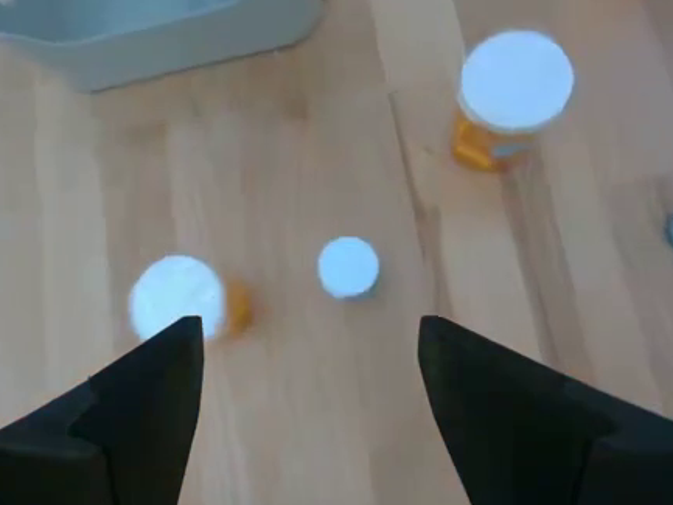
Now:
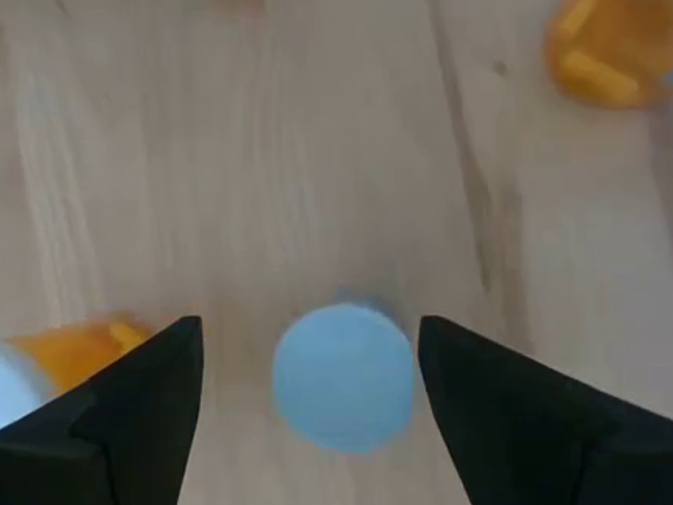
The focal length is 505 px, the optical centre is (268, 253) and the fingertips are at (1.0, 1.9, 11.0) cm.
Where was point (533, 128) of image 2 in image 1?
[446, 182]
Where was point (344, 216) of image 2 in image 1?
[348, 228]
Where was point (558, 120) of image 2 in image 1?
[457, 178]
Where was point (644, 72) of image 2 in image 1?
[493, 154]
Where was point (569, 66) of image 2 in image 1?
[459, 151]
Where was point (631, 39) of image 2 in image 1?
[485, 140]
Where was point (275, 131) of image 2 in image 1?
[312, 182]
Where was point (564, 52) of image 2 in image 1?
[456, 145]
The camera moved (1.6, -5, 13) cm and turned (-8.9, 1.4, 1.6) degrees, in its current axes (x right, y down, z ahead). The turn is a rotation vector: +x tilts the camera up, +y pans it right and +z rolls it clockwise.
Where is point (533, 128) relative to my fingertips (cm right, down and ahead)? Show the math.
In image 1: (446, 182)
Lens distortion: small
Without the rotation = (446, 182) rotated by (8.9, -1.4, -1.6) degrees = (435, 96)
Parallax in x = 435 - 533 = -98 px
Pixels from centre = 435 - 268 = 167 px
Depth = (focal length * move right - pixels from centre * move ahead) / parallax = (505 * 1.6 - 167 * 13) / (-98) = (808 - 2171) / (-98) = -1363 / (-98) = 13.9 cm
Right of the camera = (x - centre x) * depth / focal length = (533 - 268) * 13.9 / 505 = 7.3 cm
Down from the camera = (y - centre y) * depth / focal length = (128 - 253) * 13.9 / 505 = -3.4 cm
Offset = (right, down, depth) - fingertips = (7.3, -3.4, 13.9) - (1.0, 1.9, 11.0) = (6.3, -5.3, 2.9) cm
Between the fingers? no
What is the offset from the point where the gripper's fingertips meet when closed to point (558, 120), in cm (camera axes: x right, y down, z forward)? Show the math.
In image 1: (457, 178)
Lens distortion: small
Without the rotation = (457, 178) rotated by (8.9, -1.4, -1.6) degrees = (446, 91)
Parallax in x = 446 - 558 = -112 px
Pixels from centre = 446 - 268 = 178 px
Depth = (focal length * move right - pixels from centre * move ahead) / parallax = (505 * 1.6 - 178 * 13) / (-112) = (808 - 2314) / (-112) = -1506 / (-112) = 13.4 cm
Right of the camera = (x - centre x) * depth / focal length = (558 - 268) * 13.4 / 505 = 7.7 cm
Down from the camera = (y - centre y) * depth / focal length = (120 - 253) * 13.4 / 505 = -3.5 cm
Offset = (right, down, depth) - fingertips = (7.7, -3.5, 13.4) - (1.0, 1.9, 11.0) = (6.7, -5.4, 2.4) cm
Between the fingers? no
